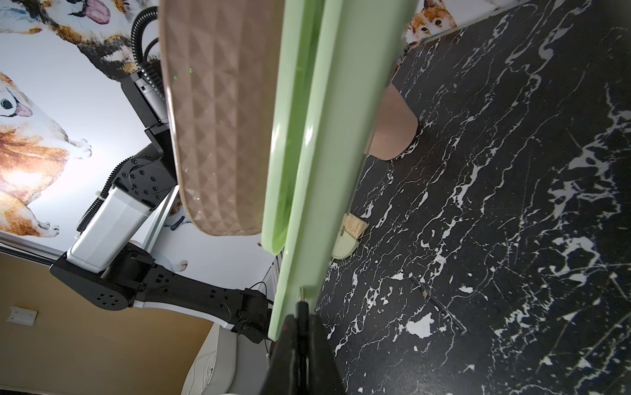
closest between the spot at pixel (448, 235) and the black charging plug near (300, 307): black charging plug near (300, 307)
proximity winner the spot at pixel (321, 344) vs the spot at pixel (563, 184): spot at pixel (321, 344)
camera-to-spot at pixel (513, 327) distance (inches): 8.6
